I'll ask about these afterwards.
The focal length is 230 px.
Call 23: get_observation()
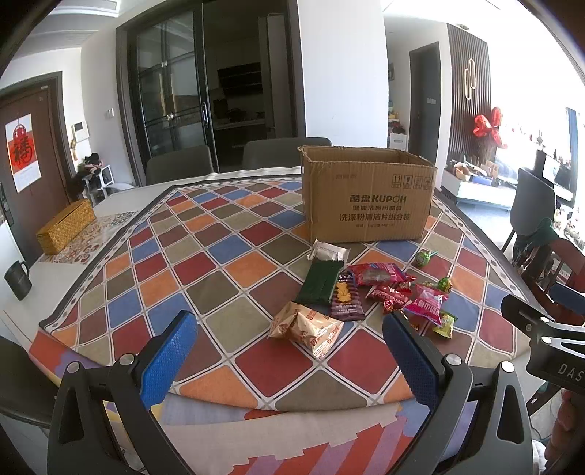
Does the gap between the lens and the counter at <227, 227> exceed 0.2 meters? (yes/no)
Yes
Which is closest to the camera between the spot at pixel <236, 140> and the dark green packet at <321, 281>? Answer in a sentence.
Between the spot at pixel <236, 140> and the dark green packet at <321, 281>, the one that comes first in depth is the dark green packet at <321, 281>.
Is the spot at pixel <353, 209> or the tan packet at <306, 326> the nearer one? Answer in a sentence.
The nearer to the camera, of the spot at pixel <353, 209> and the tan packet at <306, 326>, is the tan packet at <306, 326>.
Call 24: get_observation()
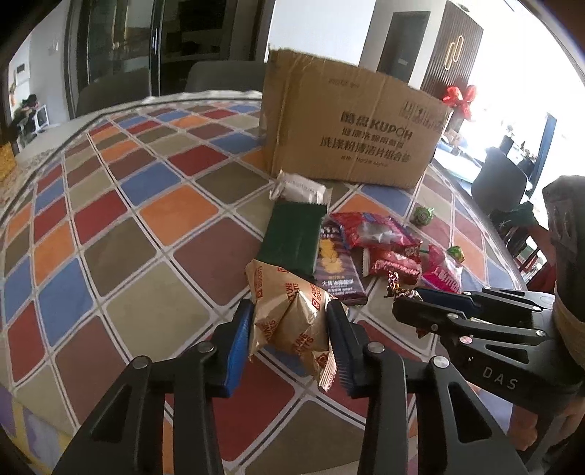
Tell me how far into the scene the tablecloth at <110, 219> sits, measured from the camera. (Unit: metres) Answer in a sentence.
From the viewpoint of this photo, the tablecloth at <110, 219> is 0.181 meters away.
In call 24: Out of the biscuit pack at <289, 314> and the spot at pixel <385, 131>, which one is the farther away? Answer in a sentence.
Of the biscuit pack at <289, 314> and the spot at pixel <385, 131>, the more remote from the camera is the spot at pixel <385, 131>.
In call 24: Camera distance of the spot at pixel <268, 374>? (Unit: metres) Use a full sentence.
The distance from the camera to the spot at pixel <268, 374> comes out to 0.127 meters.
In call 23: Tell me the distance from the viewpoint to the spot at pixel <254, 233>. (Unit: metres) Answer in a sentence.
The spot at pixel <254, 233> appears at a camera distance of 0.449 meters.
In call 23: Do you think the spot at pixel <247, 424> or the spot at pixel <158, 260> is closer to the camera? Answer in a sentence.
Comparing the spot at pixel <247, 424> and the spot at pixel <158, 260>, the smaller distance from the camera belongs to the spot at pixel <247, 424>.
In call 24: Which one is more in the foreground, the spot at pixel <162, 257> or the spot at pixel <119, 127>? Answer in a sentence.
Of the spot at pixel <162, 257> and the spot at pixel <119, 127>, the one in front from the camera's view is the spot at pixel <162, 257>.
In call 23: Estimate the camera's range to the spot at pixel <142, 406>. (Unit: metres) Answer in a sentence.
The distance from the camera to the spot at pixel <142, 406> is 0.041 meters.
